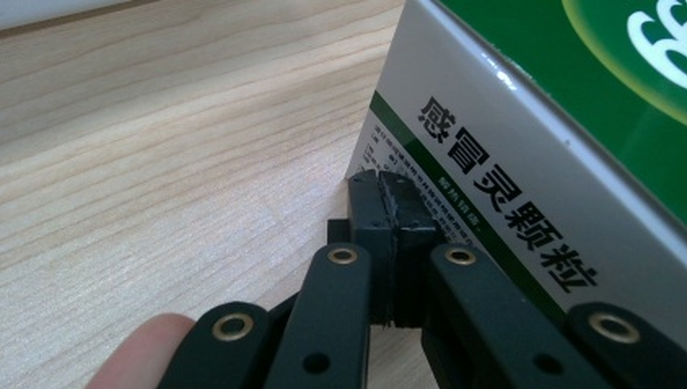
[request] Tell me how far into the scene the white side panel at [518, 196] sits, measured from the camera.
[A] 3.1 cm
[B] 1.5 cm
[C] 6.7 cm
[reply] C
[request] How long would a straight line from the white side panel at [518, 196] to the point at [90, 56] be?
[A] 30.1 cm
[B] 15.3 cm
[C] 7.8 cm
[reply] B
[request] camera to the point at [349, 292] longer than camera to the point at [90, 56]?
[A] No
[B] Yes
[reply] A
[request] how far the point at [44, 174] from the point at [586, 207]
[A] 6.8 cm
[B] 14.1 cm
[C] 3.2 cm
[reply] B
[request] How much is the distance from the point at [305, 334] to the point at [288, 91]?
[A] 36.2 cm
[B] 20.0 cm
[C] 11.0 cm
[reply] C
